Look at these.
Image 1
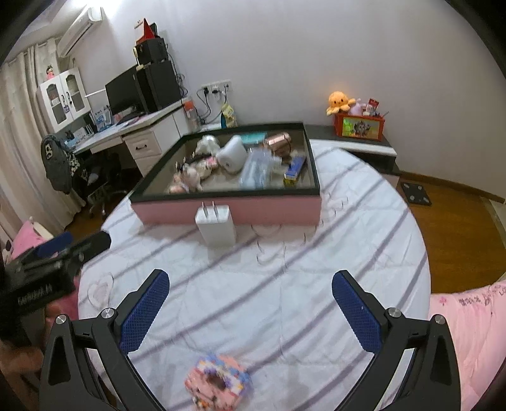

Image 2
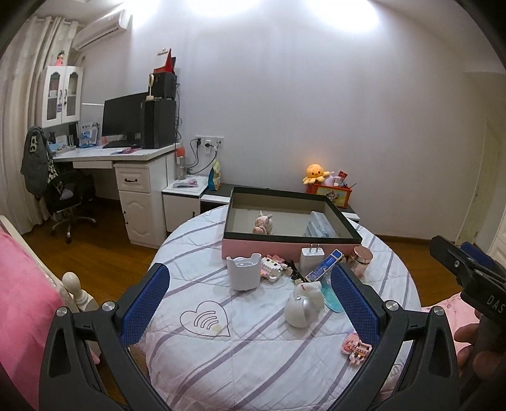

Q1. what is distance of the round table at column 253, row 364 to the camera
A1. Somewhere near 175 mm.

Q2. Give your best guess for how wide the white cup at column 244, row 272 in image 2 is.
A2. 50 mm wide.

